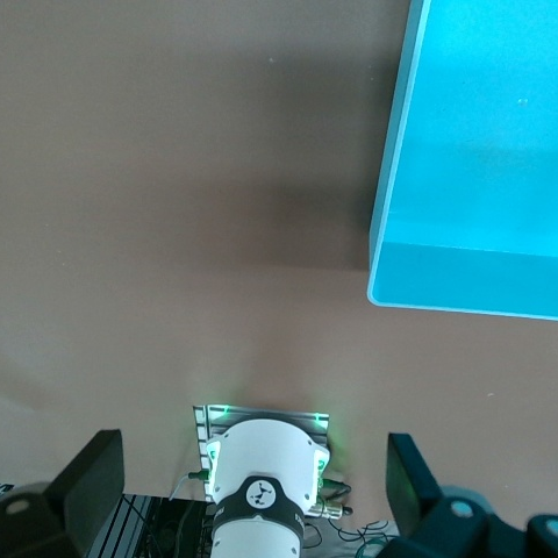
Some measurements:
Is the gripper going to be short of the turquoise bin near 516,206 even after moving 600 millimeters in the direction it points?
Nope
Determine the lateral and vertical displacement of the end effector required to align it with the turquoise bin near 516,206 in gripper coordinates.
239 millimeters right, 100 millimeters up
